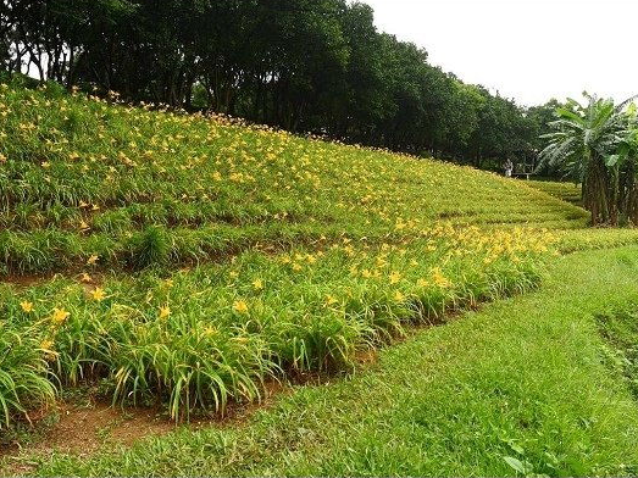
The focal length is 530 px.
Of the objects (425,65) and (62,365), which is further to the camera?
(425,65)

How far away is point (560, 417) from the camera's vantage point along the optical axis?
284 cm

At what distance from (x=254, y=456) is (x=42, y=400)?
118 centimetres

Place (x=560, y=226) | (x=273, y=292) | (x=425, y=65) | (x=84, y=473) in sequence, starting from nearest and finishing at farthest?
(x=84, y=473) < (x=273, y=292) < (x=560, y=226) < (x=425, y=65)

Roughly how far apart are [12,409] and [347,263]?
12.1 feet

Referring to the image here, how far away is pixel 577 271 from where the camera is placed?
6803 millimetres

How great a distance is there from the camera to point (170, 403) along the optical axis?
2.75 meters

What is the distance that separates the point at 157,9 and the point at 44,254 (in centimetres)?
1457

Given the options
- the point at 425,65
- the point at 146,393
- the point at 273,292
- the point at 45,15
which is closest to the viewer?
the point at 146,393

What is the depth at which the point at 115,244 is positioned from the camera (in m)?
5.06

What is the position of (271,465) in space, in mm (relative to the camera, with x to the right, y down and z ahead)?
(-213, 1011, 2353)

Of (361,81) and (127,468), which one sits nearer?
(127,468)

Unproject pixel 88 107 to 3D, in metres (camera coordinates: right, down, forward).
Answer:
(-3.79, -2.15, 8.54)

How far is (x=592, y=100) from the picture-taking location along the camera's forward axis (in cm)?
1321

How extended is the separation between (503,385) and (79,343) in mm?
2503

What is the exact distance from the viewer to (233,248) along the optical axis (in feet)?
19.6

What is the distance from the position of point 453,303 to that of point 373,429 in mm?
2544

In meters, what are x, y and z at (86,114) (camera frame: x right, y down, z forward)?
(-3.61, -1.94, 8.07)

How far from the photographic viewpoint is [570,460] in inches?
97.4

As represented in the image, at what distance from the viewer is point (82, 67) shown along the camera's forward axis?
22.3 metres

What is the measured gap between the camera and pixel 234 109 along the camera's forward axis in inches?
1137

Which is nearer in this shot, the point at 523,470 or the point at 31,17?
the point at 523,470

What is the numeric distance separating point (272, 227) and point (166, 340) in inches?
146
